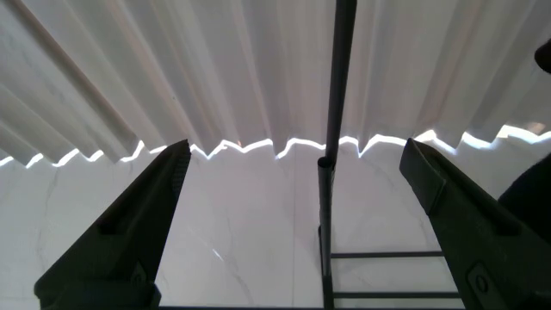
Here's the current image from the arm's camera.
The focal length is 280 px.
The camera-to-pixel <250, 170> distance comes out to 4 ft.
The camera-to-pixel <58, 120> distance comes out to 4 ft.
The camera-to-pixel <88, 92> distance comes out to 4 ft.
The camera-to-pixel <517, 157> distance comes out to 4 ft.
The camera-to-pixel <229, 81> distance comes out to 4 ft.
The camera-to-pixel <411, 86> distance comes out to 4 ft.
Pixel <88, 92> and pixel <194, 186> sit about 2 ft from each other.
